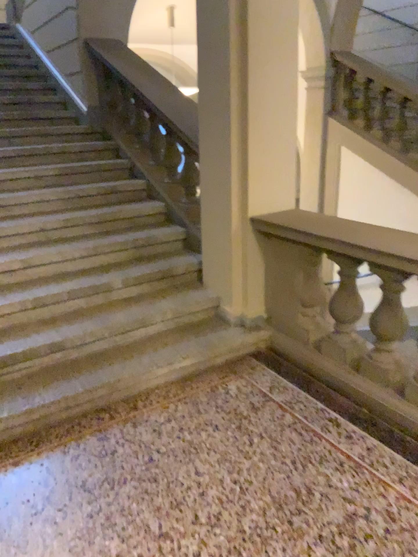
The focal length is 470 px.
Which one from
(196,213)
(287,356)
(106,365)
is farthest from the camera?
(196,213)

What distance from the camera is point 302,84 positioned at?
276 centimetres

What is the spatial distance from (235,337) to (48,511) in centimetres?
143

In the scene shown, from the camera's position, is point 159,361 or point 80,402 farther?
point 159,361

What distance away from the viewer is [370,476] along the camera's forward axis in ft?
6.44

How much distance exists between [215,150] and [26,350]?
1594mm

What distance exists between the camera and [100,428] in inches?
91.0

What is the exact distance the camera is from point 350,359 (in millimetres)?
2477

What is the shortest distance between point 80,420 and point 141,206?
1.90m

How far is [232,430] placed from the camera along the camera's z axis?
228cm

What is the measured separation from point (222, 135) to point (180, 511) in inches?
78.4

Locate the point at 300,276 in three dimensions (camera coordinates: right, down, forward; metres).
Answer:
(0.53, 0.02, 2.70)

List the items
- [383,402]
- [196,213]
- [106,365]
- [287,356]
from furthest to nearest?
[196,213] → [287,356] → [106,365] → [383,402]

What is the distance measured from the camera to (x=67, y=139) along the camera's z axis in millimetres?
4562

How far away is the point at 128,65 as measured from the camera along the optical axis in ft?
13.7

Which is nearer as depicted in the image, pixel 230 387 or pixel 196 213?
pixel 230 387

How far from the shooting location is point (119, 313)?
9.51ft

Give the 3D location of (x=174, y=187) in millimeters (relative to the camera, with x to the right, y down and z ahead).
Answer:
(-280, -705, 3867)

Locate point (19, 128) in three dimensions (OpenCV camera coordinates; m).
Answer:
(-1.83, -1.40, 4.55)

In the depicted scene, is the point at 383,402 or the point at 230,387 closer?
the point at 383,402

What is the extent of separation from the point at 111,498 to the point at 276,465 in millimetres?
709

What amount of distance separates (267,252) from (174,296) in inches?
28.8

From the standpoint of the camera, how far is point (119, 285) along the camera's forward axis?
123 inches
